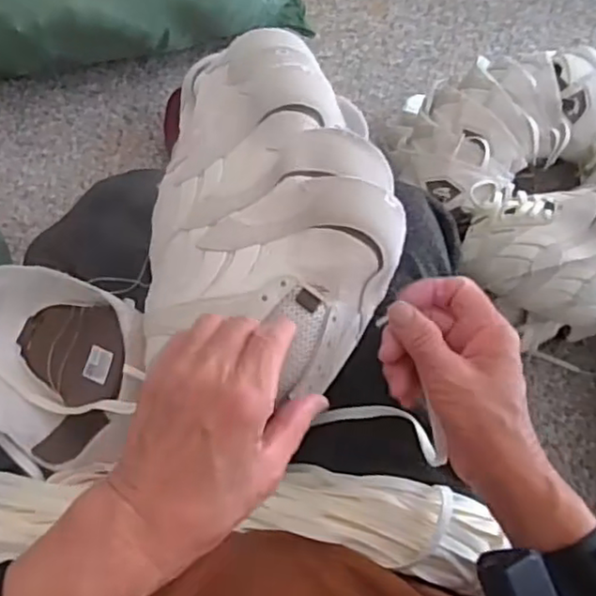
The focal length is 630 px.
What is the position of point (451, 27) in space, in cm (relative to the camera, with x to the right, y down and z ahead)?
(28.9, -51.6, 119.2)

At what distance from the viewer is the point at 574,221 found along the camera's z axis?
2.512 ft

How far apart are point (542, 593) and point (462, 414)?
0.096 metres

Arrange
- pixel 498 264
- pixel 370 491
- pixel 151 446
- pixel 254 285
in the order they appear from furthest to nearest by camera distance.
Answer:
pixel 498 264
pixel 370 491
pixel 254 285
pixel 151 446

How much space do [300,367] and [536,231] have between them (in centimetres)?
46.2

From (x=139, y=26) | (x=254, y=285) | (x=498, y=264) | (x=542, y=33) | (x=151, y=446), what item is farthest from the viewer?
(x=542, y=33)

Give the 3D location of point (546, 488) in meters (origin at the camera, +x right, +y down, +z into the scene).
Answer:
(0.134, 0.102, 0.374)

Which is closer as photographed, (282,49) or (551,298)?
(282,49)

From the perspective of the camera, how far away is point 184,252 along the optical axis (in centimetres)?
44.3

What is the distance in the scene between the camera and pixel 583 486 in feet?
3.125

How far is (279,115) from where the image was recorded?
440 mm

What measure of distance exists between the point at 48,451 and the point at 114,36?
66.1cm

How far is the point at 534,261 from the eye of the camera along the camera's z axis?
30.13 inches

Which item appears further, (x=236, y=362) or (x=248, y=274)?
(x=248, y=274)

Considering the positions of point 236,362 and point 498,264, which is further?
point 498,264

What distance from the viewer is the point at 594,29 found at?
121.7 centimetres

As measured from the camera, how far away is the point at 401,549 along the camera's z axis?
17.18 inches

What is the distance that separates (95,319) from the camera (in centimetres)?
50.9

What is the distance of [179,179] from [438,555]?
0.314 meters

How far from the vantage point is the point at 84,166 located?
100.7cm

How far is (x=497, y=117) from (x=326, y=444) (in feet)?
1.674

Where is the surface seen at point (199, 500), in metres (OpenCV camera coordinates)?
(-0.048, 0.094, 0.305)

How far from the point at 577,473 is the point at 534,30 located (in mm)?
786
